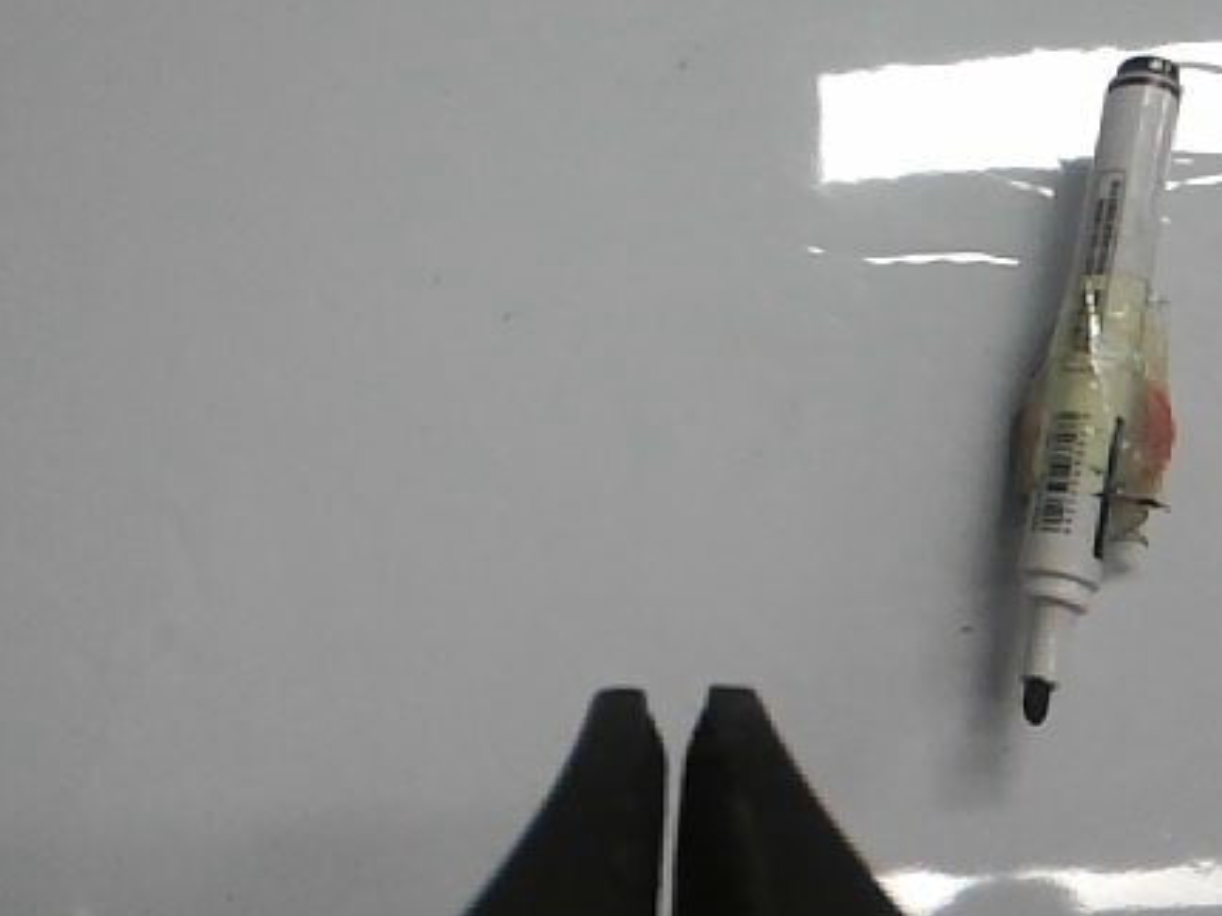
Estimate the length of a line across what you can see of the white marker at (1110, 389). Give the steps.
Physical span: about 2.5 cm
Edges: (1033, 388), (1167, 391)
Span in the image = sqrt((1167 - 1033)^2 + (391 - 388)^2) = 134 px
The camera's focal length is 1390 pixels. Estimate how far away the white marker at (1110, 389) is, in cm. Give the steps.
Distance = focal length * physical span / span in the image = 1390 * 2.5 / 134 = 25.9 cm
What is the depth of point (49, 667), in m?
0.267
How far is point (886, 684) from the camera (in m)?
0.266
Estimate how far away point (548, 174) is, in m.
0.303
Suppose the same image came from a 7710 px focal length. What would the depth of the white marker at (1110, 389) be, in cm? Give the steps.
Distance = focal length * physical span / span in the image = 7710 * 2.5 / 134 = 143.8 cm
